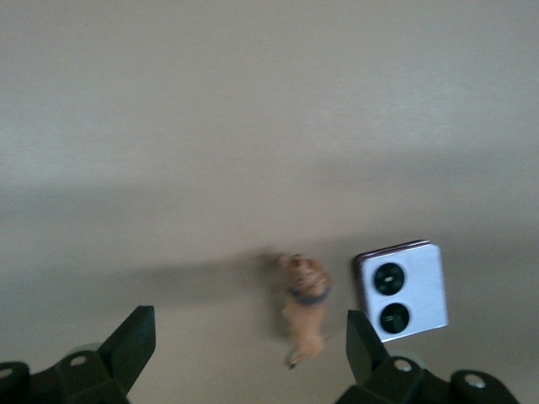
Panning which way, left or right, would carry the phone near (402, 288) out of view before it ever reaches the centre?
=> Left.
To make more packing room between the gripper and the phone near (402, 288), which direction should the phone near (402, 288) be pushed, as seen from the camera, right or left?
=> Right.
